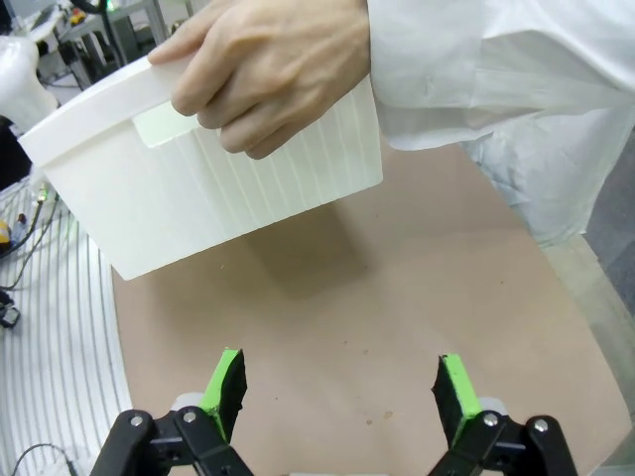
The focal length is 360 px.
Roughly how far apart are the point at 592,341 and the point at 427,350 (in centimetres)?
25.2

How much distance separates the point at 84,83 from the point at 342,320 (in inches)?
94.09

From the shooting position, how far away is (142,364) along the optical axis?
409 mm

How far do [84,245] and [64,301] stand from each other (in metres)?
0.136

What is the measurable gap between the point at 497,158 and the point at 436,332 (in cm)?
33.0

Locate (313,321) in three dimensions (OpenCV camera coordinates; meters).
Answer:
(-0.006, 0.092, 0.432)

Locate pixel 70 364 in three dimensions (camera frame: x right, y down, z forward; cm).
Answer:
(-46.7, 22.3, 54.1)

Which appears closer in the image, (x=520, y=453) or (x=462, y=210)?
(x=520, y=453)

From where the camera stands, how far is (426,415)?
1.194 feet

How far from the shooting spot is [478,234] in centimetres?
48.2

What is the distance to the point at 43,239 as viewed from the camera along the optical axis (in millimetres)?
694

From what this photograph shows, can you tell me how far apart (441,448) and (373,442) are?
78mm

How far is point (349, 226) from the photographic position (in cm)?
50.0

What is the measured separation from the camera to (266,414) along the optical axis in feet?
1.232

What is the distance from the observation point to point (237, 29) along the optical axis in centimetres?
15.5

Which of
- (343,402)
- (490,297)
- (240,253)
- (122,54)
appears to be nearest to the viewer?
(343,402)

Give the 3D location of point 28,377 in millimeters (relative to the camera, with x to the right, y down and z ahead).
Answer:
(-586, 265, 521)

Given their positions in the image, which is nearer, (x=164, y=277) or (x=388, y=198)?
(x=164, y=277)

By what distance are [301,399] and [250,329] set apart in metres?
0.106

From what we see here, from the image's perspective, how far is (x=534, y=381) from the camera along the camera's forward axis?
1.211 ft

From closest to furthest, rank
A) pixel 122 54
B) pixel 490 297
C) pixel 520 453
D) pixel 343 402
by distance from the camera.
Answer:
pixel 520 453
pixel 343 402
pixel 490 297
pixel 122 54

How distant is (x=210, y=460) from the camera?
3.17 inches

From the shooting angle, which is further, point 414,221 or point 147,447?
point 414,221
